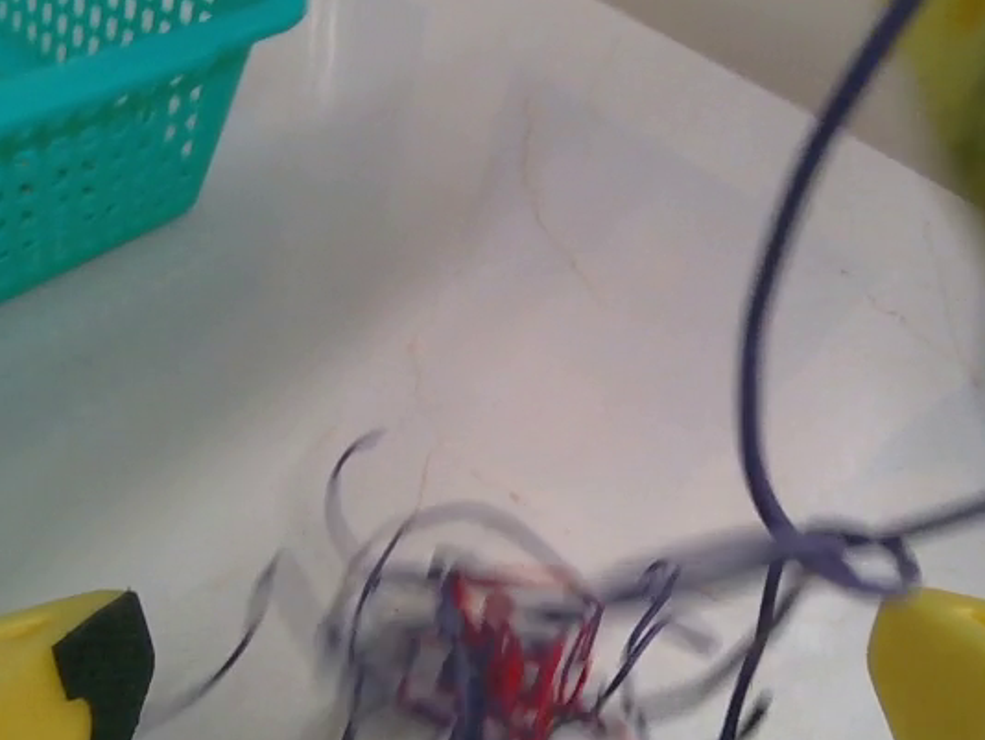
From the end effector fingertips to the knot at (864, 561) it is 26 cm.
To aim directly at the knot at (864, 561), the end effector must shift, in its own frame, down.
